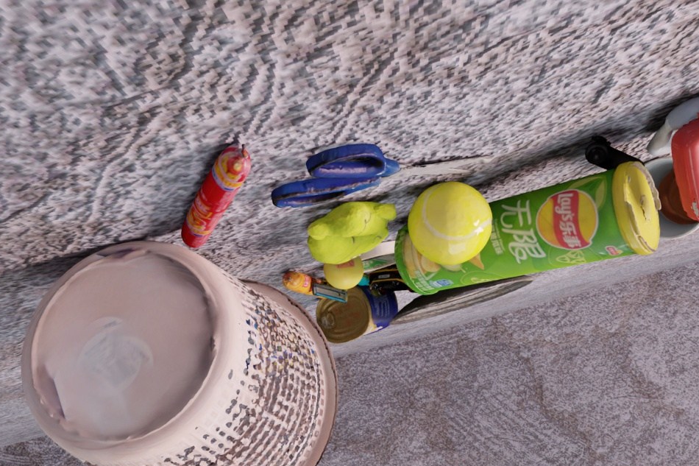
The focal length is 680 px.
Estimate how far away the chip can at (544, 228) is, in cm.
57.2
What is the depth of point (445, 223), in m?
0.496
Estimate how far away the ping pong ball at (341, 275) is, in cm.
67.6
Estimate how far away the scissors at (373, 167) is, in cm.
46.1
